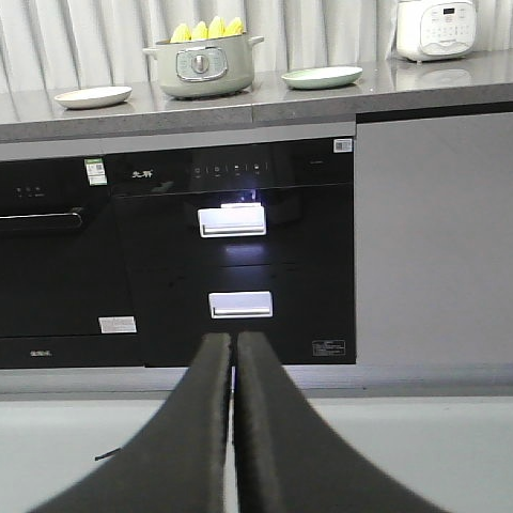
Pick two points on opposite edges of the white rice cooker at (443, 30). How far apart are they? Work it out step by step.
Actual span ≈ 21.2 cm
Endpoints: (397, 30), (476, 30)
Span in pixels = 476 - 397 = 79 px
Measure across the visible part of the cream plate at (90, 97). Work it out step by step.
Actual span ≈ 17.4 cm
Endpoints: (58, 102), (129, 93)
Span in pixels = √((129 - 58)² + (102 - 93)²) = 72 px
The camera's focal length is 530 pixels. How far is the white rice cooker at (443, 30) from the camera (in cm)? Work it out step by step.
Distance from the camera = focal length · actual span / span in pixels = 530 · 21.2 / 79 = 142.2 cm
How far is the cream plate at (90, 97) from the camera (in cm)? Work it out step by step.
Distance from the camera = focal length · actual span / span in pixels = 530 · 17.4 / 72 = 128.1 cm
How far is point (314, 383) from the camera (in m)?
1.470
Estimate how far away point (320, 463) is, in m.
0.069
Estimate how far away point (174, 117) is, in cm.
118.7
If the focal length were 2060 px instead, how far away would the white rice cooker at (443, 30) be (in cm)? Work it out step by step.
Distance from the camera = focal length · actual span / span in pixels = 2060 · 21.2 / 79 = 552.8 cm
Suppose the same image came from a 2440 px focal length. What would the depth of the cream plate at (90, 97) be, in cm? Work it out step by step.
Distance from the camera = focal length · actual span / span in pixels = 2440 · 17.4 / 72 = 589.7 cm
